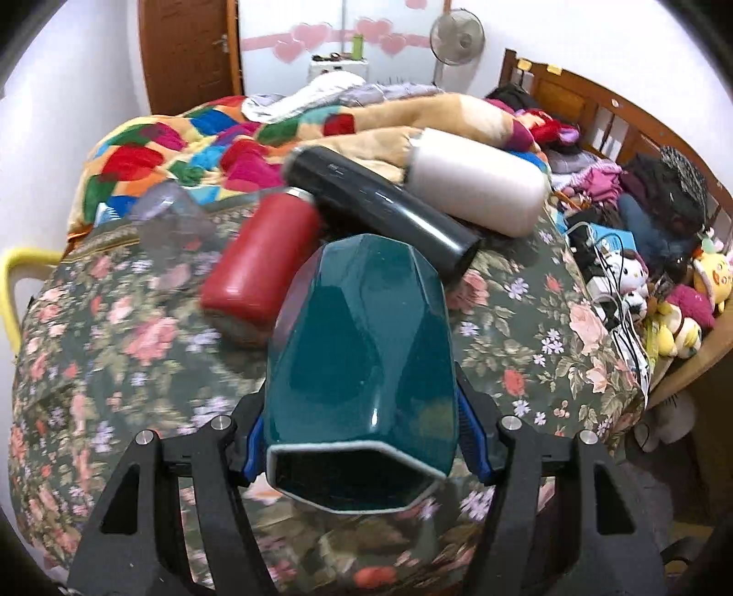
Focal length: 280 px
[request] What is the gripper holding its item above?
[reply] A floral-patterned cloth surface
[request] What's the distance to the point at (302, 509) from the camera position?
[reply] ~12.7cm
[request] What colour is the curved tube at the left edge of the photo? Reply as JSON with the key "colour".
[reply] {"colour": "yellow"}
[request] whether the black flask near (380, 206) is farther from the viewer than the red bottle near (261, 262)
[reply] Yes
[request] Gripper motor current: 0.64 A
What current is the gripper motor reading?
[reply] 0.64 A
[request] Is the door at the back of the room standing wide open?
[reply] No, the door at the back is shut.
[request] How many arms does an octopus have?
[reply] An octopus has eight arms.
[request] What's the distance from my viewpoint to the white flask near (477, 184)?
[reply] ~22.7cm
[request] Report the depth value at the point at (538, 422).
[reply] ~16.0cm
